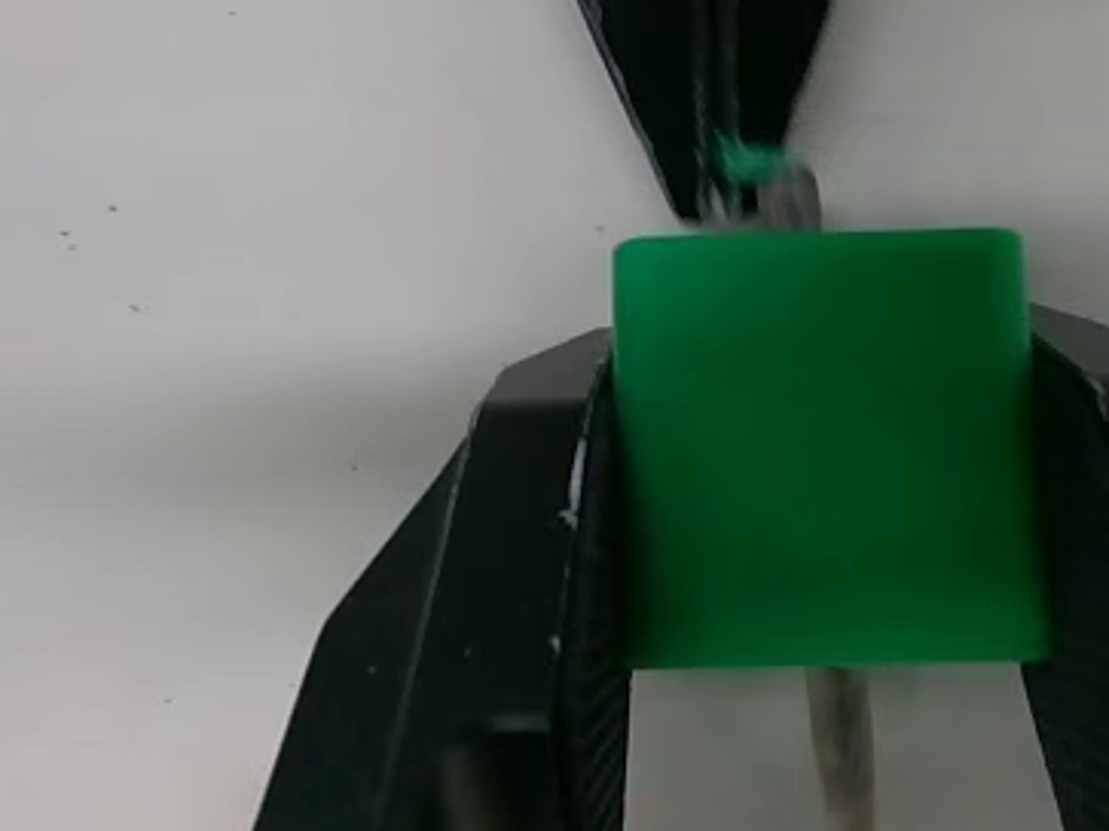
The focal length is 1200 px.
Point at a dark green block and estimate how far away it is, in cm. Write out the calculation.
Pixel: (829, 447)
Edges: (816, 232), (839, 663)
Size in the image = sqrt((839 - 816)^2 + (663 - 232)^2) = 432 px
Real size ≈ 2.8 cm
Depth = focal length * real size / size in the image = 1200 * 2.8 / 432 = 7.8 cm
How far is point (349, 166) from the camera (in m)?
0.11
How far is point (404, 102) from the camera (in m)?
0.11
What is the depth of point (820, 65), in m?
0.11
